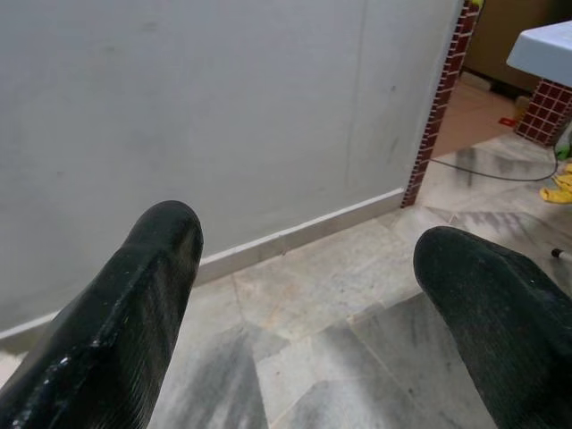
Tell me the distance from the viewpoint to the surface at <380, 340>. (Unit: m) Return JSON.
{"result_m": 0.967}
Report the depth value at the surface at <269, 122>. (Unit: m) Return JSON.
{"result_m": 0.870}
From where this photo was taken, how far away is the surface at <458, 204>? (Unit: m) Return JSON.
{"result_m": 1.390}
